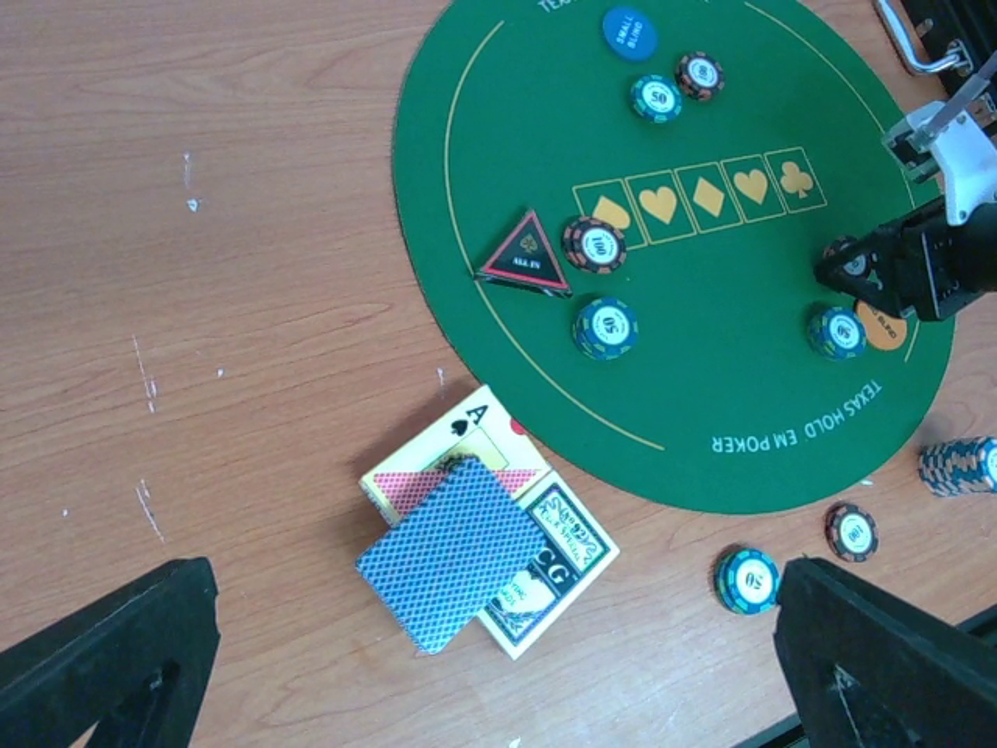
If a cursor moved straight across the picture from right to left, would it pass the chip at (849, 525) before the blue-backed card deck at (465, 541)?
yes
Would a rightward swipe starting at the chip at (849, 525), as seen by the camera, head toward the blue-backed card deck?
no
